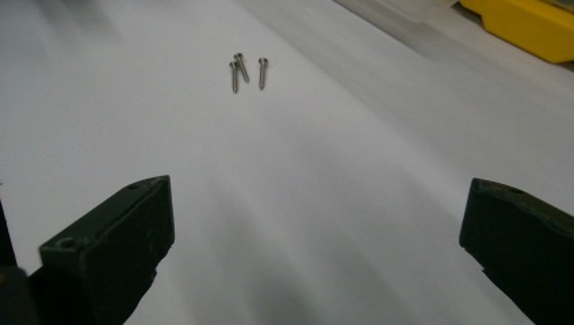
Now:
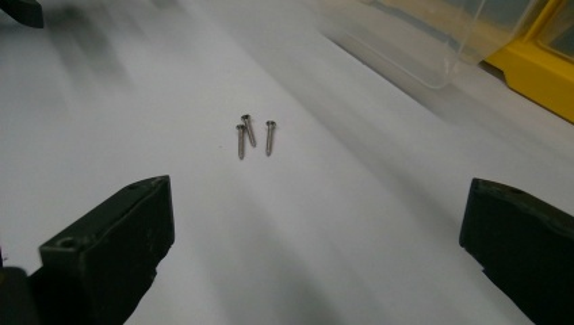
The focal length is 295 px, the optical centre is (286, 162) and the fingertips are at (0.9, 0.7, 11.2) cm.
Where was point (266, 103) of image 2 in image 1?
[257, 44]
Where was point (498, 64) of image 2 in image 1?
[476, 7]
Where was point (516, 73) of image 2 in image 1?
[494, 16]
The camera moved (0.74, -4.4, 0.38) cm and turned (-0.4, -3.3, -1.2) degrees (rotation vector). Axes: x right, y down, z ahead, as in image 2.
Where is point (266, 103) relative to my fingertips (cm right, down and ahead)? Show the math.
Match in image 1: (257, 44)
Lens distortion: small
Without the rotation = (257, 44) rotated by (0.4, 3.3, 1.2) degrees = (277, 42)
Shift in y = 42 - 103 = -61 px
Pixels from centre = 42 - 162 = -120 px
Depth = (focal length * move down - pixels from centre * move ahead) / shift = (295 * (-4.4) - (-120) * 0.38) / (-61) = (-1298 - (-45.6)) / (-61) = -1252.4 / (-61) = 20.5 cm
Right of the camera = (x - centre x) * depth / focal length = (266 - 286) * 20.5 / 295 = -1.4 cm
Down from the camera = (y - centre y) * depth / focal length = (103 - 162) * 20.5 / 295 = -4.1 cm
From the fingertips = (right, down, depth) - fingertips = (-1.4, -4.1, 20.5) - (0.9, 0.7, 11.2) = (-2.3, -4.8, 9.3) cm
Would the fingertips close on that exact spot? no
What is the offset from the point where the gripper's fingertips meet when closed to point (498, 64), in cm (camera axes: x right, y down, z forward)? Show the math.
Match in image 1: (476, 7)
Lens distortion: small
Without the rotation = (476, 7) rotated by (0.4, 3.3, 1.2) degrees = (505, 2)
Shift in y = 2 - 64 = -62 px
Pixels from centre = 2 - 162 = -160 px
Depth = (focal length * move down - pixels from centre * move ahead) / shift = (295 * (-4.4) - (-160) * 0.38) / (-62) = (-1298 - (-60.8)) / (-62) = -1237.2 / (-62) = 20.0 cm
Right of the camera = (x - centre x) * depth / focal length = (498 - 286) * 20.0 / 295 = 14.4 cm
Down from the camera = (y - centre y) * depth / focal length = (64 - 162) * 20.0 / 295 = -6.6 cm
From the fingertips = (right, down, depth) - fingertips = (14.4, -6.6, 20.0) - (0.9, 0.7, 11.2) = (13.5, -7.3, 8.8) cm
Would the fingertips close on that exact spot? no
